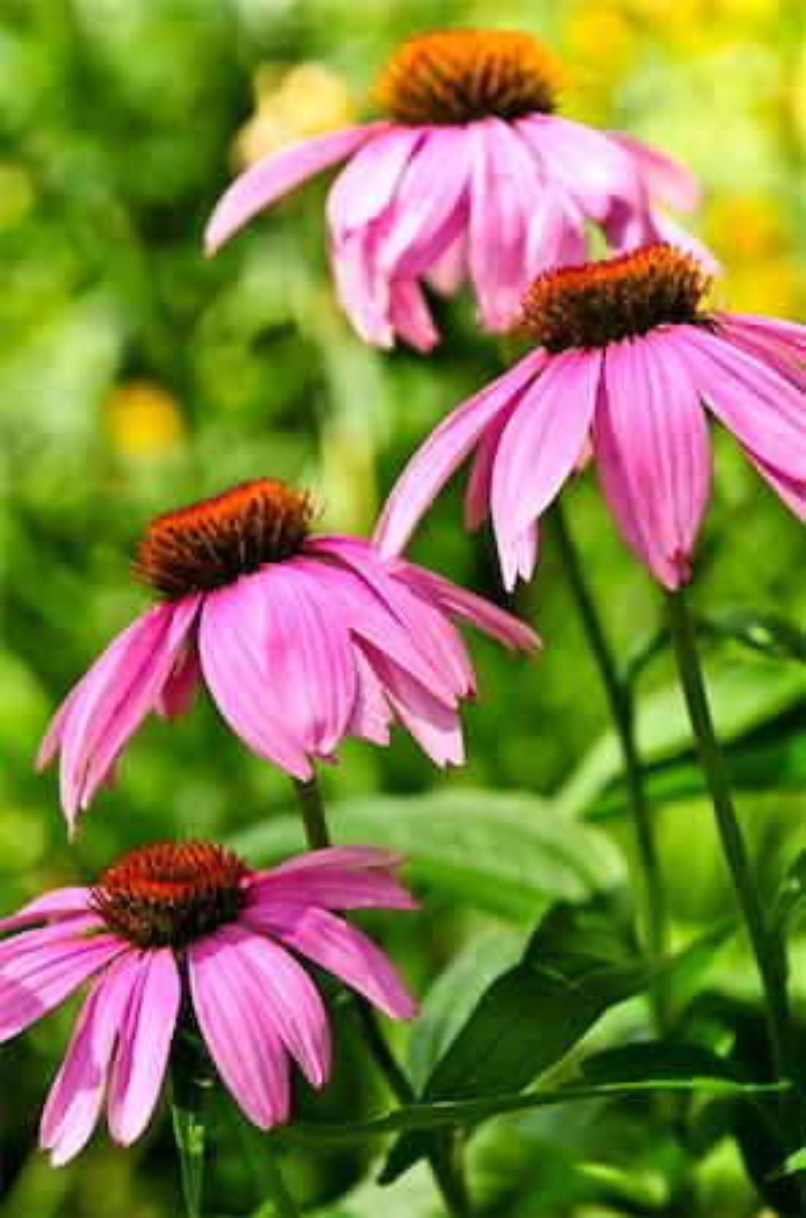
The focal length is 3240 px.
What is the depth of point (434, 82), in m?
0.663
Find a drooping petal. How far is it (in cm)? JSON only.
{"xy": [653, 453], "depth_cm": 49.2}
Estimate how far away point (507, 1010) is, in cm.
54.5
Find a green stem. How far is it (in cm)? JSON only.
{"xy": [626, 740], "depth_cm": 64.8}
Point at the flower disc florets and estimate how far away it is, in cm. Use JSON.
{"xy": [612, 299], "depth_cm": 51.8}
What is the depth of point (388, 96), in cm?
67.5
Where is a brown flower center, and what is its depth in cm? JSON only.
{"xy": [469, 77], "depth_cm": 66.0}
